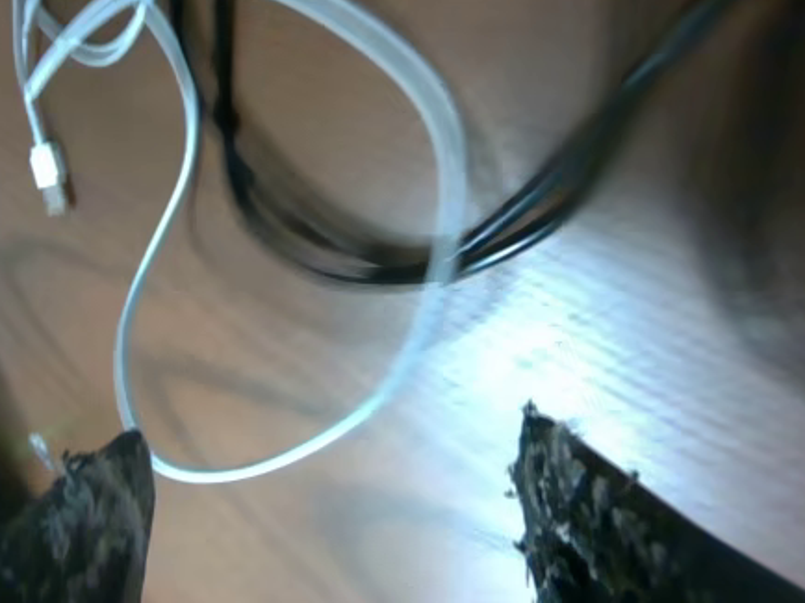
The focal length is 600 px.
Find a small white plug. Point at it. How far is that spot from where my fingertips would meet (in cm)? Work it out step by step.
Where the fingertips would meet: pixel (317, 487), depth ≈ 9.5 cm
Small white plug: pixel (51, 173), depth ≈ 24.5 cm
Ahead = object depth - fingertip depth = 24.5 - 9.5 = 15.0 cm
Right of the fingertips ≈ -10.9 cm
Down from the fingertips ≈ -7.3 cm
Distance = √(ahead² + right² + down²) = √(15.0² + (-10.9)² + (-7.3)²) = 19.9 cm
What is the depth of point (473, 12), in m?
0.131
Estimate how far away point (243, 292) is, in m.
0.200
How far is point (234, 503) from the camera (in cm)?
23.5
